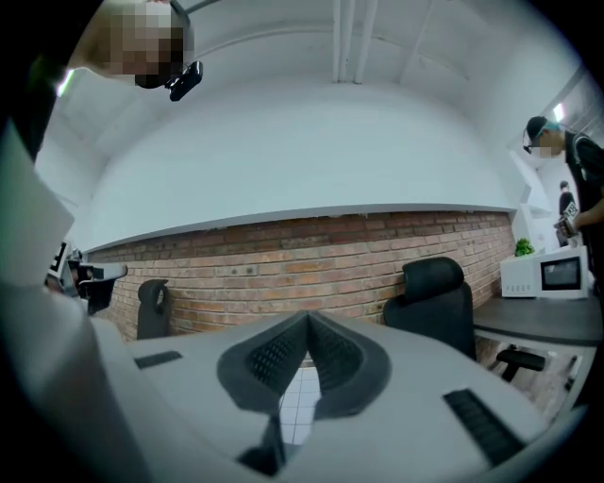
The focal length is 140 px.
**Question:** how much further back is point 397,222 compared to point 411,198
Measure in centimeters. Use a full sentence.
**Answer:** The front-to-back separation from point 411,198 back to point 397,222 is 12.1 cm.

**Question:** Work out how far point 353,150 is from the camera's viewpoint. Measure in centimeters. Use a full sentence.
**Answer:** The distance from the camera to point 353,150 comes out to 65.4 cm.

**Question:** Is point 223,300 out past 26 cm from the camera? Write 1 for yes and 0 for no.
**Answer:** 1

